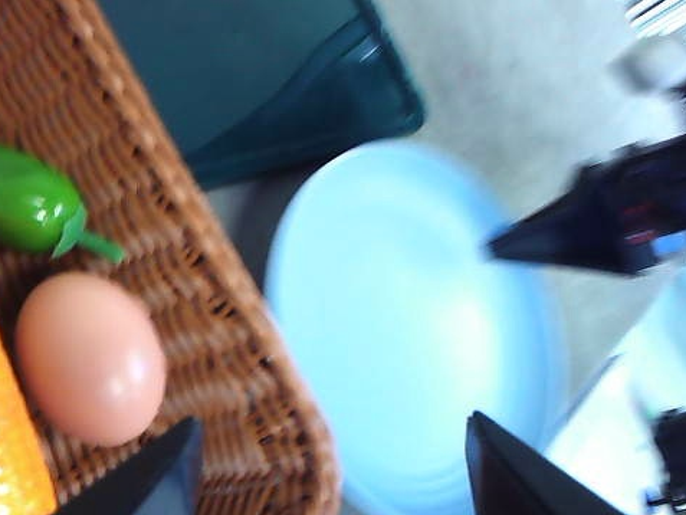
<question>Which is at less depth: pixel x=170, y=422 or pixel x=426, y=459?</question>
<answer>Pixel x=170, y=422, by the look of it.</answer>
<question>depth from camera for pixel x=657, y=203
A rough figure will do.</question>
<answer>33 cm or so.</answer>
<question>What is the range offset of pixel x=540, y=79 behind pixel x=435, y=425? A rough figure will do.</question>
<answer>Around 26 cm, I think.</answer>
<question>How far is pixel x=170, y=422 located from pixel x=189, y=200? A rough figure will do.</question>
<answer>I get 8 cm.</answer>
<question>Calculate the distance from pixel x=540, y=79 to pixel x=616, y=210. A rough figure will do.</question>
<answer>Looks like 32 cm.</answer>
